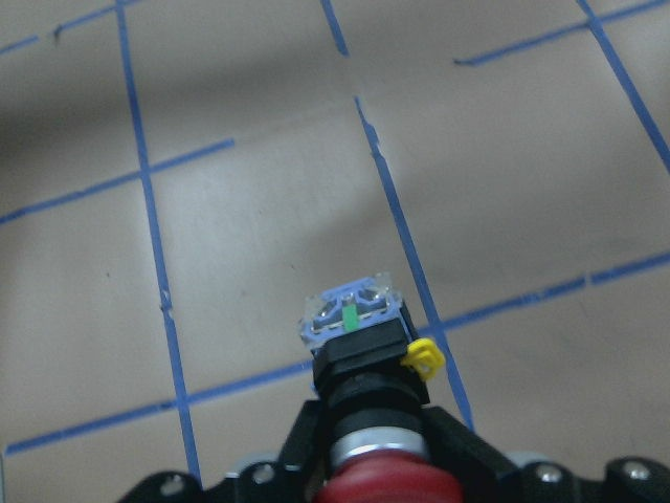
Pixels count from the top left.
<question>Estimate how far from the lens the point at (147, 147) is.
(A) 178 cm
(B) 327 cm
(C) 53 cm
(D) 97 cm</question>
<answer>(C)</answer>
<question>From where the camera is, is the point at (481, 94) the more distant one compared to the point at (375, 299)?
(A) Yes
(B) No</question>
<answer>(A)</answer>
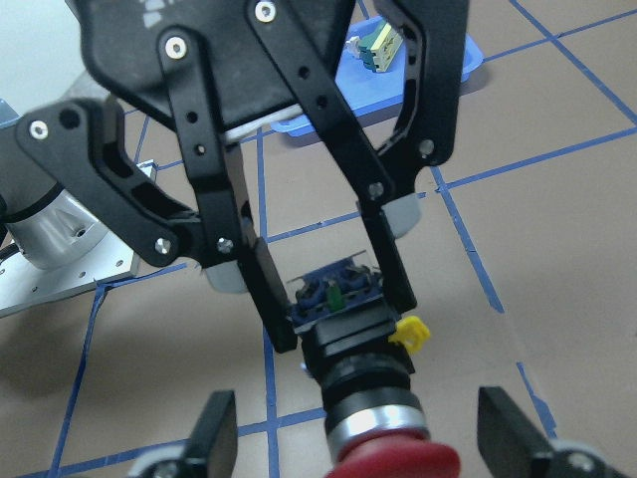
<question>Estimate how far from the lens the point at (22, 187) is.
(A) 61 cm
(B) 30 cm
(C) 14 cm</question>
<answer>(A)</answer>
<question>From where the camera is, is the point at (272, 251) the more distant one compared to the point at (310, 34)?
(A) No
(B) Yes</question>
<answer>(B)</answer>
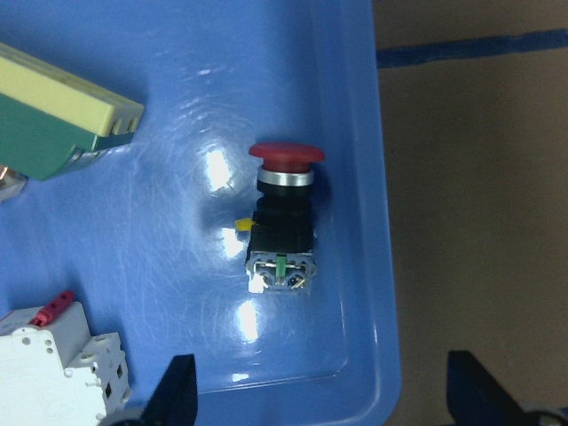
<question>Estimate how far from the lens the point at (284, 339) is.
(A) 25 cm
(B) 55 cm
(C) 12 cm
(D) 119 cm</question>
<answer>(A)</answer>
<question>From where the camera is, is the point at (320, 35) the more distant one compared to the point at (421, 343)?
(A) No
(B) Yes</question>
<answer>(A)</answer>
